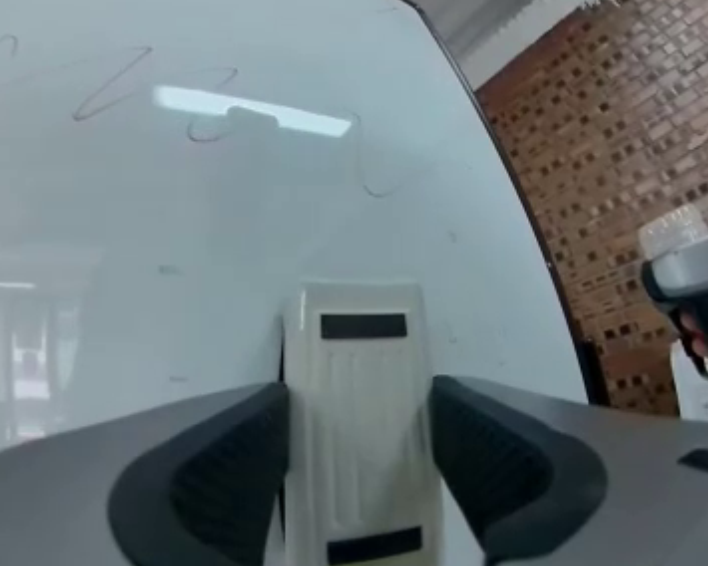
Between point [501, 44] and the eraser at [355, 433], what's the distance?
2.30 meters.
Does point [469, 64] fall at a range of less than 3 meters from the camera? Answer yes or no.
Yes.
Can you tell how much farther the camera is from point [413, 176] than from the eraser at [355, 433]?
0.13 meters.
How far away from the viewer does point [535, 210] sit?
1.53 meters.
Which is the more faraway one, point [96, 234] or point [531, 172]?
Point [531, 172].
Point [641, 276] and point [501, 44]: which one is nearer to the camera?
Point [641, 276].
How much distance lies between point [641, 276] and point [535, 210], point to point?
0.67 meters.
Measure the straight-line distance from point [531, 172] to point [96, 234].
1.91 meters.
